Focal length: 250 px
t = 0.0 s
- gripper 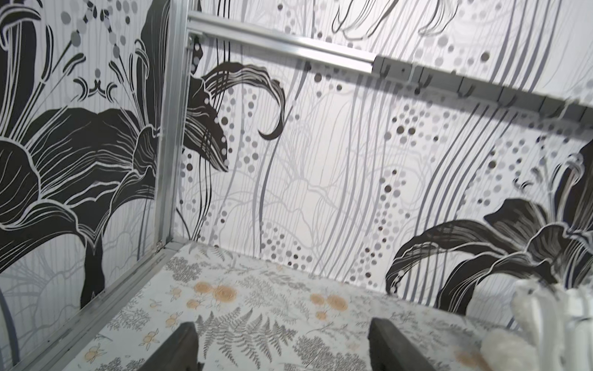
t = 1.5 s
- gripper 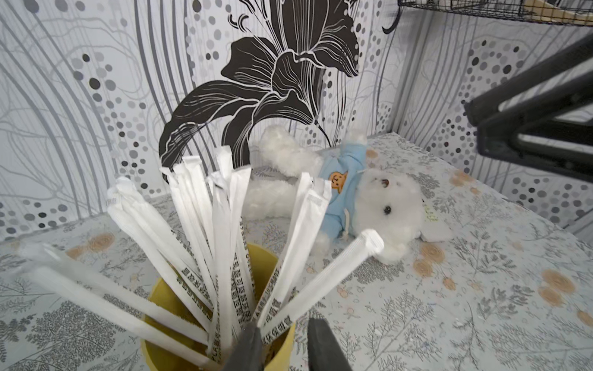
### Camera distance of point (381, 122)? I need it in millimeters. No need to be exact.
797 millimetres

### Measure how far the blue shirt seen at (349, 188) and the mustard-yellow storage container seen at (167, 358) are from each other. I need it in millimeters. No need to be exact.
312 millimetres

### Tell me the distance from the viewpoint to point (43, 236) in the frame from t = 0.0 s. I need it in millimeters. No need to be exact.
295 millimetres

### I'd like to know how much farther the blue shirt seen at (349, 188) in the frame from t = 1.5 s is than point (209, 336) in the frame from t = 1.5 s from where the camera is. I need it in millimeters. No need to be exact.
189 millimetres

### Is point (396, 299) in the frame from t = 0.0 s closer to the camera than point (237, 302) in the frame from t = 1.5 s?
no

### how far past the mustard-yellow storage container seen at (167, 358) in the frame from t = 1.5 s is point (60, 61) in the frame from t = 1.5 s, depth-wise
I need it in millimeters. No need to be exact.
161 millimetres

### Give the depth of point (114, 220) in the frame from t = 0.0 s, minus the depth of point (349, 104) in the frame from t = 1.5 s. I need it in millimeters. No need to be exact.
-278 millimetres

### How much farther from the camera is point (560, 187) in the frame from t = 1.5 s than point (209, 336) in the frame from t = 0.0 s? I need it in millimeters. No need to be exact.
195 millimetres

